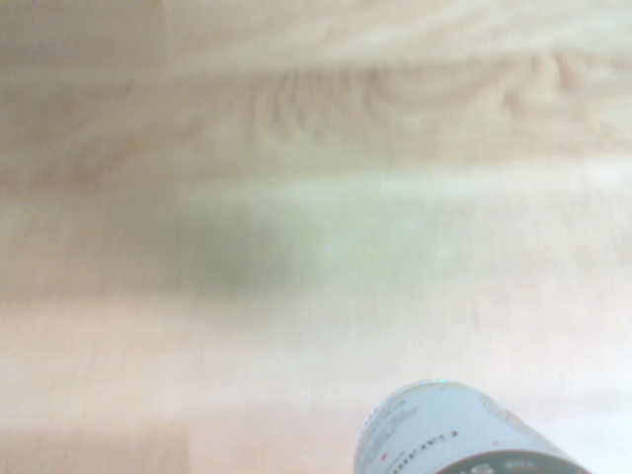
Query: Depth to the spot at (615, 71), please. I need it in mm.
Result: Somewhere near 273 mm.
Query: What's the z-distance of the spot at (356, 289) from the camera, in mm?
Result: Roughly 268 mm from the viewpoint.
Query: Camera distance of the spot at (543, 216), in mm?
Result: Estimated at 270 mm.
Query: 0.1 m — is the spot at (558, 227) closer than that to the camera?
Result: nope
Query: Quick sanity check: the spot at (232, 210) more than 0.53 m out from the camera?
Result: nope
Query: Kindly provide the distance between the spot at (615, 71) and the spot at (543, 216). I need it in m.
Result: It's about 0.074 m.
